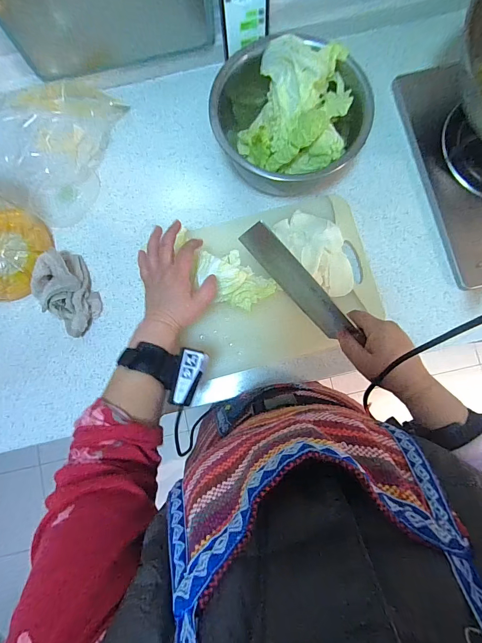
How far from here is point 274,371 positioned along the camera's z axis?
519 millimetres

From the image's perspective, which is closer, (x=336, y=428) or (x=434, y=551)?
(x=434, y=551)

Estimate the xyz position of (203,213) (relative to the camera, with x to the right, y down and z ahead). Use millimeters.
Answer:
(-63, -185, 555)

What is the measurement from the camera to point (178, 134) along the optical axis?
0.580 meters

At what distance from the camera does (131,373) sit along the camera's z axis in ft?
1.245

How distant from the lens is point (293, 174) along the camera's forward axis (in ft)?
1.625

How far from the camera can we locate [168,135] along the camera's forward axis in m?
0.582

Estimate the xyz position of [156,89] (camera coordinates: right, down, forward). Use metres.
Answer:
(-0.155, -0.427, 0.598)

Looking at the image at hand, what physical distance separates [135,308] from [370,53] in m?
0.622

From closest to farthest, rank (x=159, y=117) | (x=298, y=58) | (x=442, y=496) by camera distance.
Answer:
1. (x=442, y=496)
2. (x=298, y=58)
3. (x=159, y=117)

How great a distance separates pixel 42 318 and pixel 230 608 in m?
0.506

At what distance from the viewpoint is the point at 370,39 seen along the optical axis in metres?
0.597

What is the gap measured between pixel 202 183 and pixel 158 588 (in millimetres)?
544

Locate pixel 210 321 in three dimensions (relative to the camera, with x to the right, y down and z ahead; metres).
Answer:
(-0.048, 0.000, 0.509)

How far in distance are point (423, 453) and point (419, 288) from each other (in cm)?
35.5

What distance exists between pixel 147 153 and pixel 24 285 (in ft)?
1.013

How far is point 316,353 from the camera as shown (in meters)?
0.513

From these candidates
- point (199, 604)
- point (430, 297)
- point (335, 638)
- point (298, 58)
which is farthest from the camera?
point (430, 297)

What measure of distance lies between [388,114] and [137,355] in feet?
1.971

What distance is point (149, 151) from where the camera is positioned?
0.577 metres

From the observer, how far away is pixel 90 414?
0.338 metres

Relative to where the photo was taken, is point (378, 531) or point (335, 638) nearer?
point (335, 638)

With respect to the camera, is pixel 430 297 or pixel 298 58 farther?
pixel 430 297
